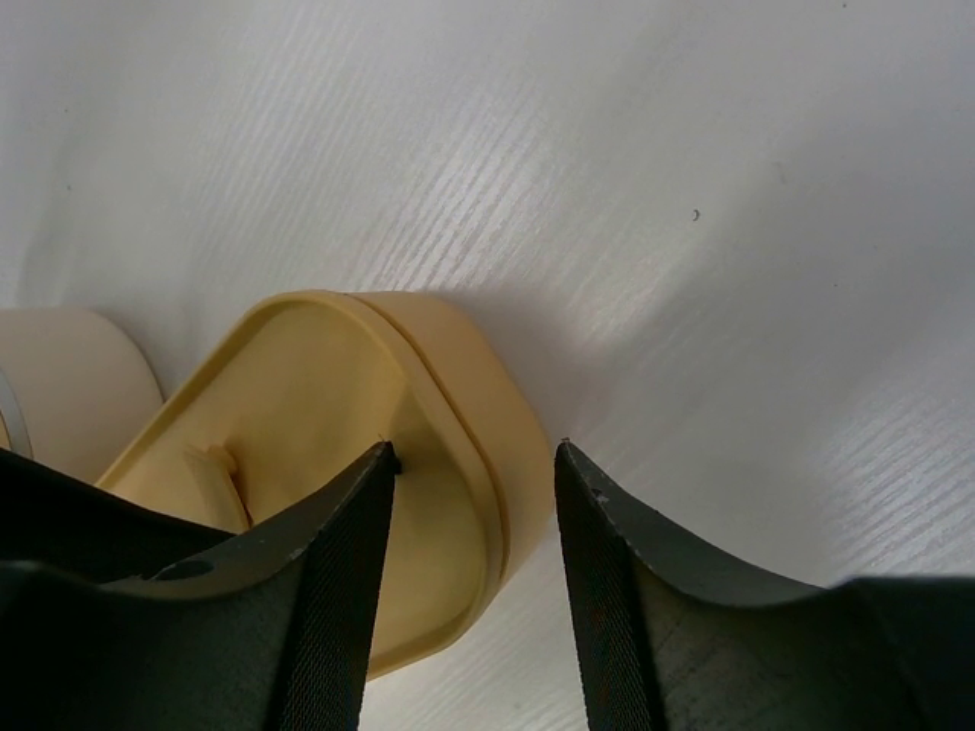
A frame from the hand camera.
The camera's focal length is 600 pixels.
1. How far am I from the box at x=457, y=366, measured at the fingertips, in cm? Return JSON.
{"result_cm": 2.2}
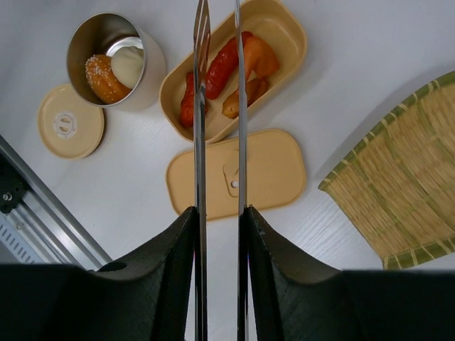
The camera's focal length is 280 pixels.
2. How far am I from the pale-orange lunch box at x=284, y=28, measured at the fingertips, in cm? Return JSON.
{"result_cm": 28.8}
